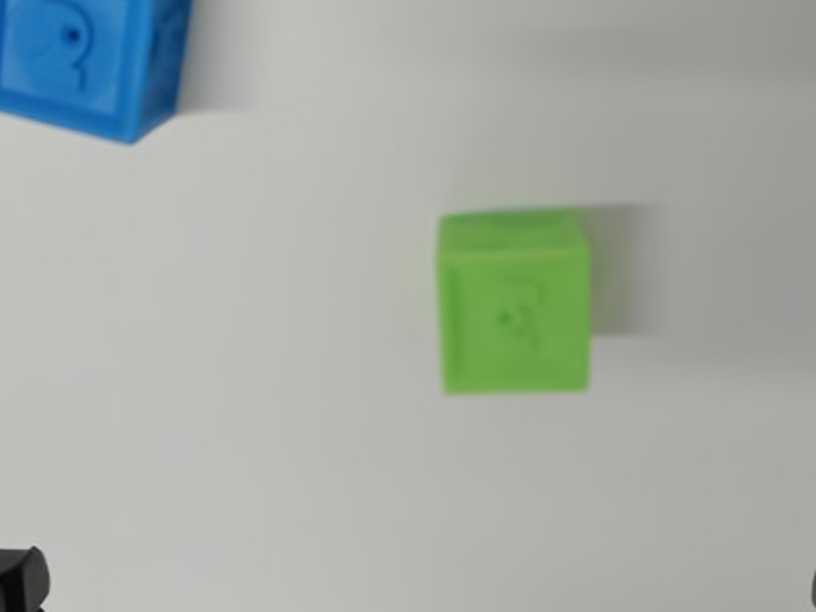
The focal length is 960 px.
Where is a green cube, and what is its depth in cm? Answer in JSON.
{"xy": [514, 302], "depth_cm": 33.6}
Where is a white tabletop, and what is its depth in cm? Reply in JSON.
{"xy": [303, 495], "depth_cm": 42.3}
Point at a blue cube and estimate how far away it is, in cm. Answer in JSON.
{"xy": [80, 38], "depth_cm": 30.9}
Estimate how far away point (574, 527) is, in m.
0.425
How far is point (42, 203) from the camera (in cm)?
37.9
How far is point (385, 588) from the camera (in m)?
0.439
